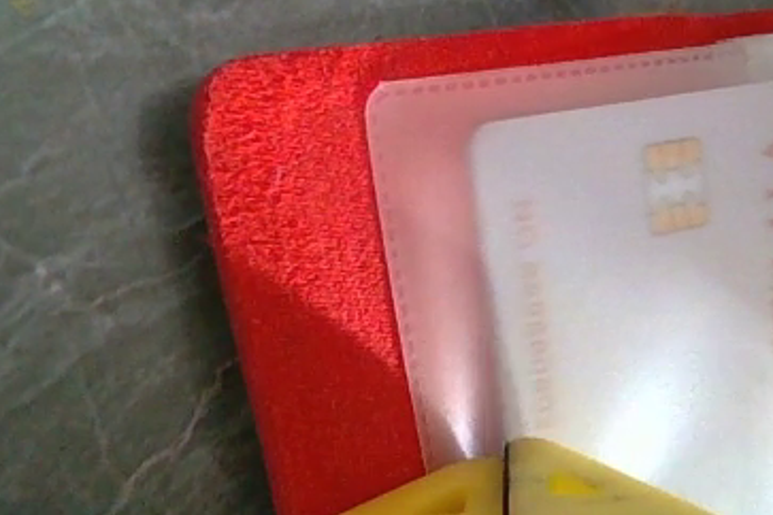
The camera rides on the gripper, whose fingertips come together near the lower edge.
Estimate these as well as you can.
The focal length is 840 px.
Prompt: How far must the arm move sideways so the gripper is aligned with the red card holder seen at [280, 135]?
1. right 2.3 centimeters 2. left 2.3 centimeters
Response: 2

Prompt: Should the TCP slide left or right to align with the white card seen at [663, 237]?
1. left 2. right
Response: 2

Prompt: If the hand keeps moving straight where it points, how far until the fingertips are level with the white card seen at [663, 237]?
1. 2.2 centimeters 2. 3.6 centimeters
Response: 1

